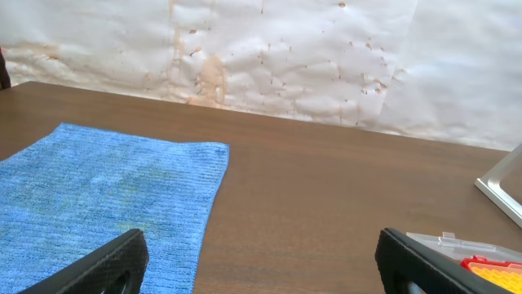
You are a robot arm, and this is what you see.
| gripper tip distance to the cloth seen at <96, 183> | 12 inches |
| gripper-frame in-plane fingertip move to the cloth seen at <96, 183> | 9 inches to the left; 5 inches down |
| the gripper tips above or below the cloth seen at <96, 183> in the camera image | below |
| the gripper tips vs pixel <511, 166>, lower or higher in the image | lower |
